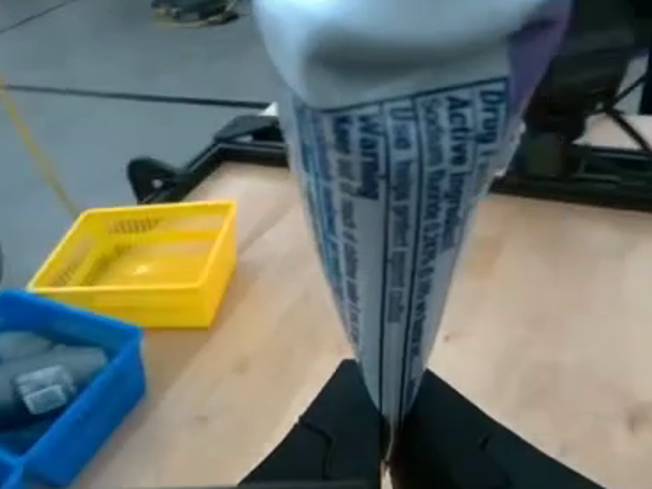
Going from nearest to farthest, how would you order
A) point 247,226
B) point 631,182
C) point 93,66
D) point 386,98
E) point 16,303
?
point 386,98 → point 16,303 → point 631,182 → point 247,226 → point 93,66

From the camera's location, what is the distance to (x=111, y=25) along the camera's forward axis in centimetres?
466.0

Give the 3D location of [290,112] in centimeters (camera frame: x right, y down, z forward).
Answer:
(-0.4, -1.4, 6.3)

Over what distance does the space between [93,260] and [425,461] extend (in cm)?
50.5

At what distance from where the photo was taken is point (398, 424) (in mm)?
83

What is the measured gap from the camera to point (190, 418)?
398 mm

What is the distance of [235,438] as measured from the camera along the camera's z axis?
14.89 inches

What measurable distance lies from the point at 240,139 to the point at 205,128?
227.2cm

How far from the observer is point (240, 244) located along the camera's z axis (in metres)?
0.554

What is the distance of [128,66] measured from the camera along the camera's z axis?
3.825 m

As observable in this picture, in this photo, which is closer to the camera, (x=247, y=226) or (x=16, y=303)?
(x=16, y=303)

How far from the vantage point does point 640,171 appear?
1.687 feet

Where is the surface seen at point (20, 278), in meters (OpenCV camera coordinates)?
(-1.112, 0.123, 2.080)

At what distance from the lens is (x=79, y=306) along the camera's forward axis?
0.452 metres

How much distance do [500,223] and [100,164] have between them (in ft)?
8.418

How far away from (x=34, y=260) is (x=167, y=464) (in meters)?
2.040

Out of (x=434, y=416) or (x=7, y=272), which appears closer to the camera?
(x=434, y=416)

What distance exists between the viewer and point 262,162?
2.201 feet

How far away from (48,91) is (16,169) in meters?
1.100

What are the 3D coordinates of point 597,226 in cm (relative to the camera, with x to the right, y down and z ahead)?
(23.2, -1.5, 49.0)

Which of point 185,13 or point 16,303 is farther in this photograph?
point 185,13

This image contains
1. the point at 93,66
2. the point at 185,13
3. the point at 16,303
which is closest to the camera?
the point at 16,303

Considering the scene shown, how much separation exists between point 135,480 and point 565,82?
43.9cm
